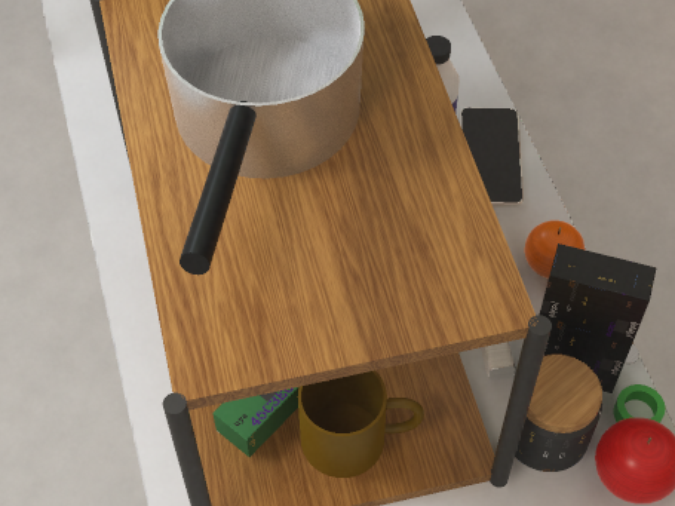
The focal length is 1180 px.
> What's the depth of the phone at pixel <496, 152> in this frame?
It's 54.4 inches away.
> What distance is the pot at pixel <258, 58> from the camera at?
42.3 inches.
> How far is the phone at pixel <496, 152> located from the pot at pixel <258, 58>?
Close to 15.9 inches.
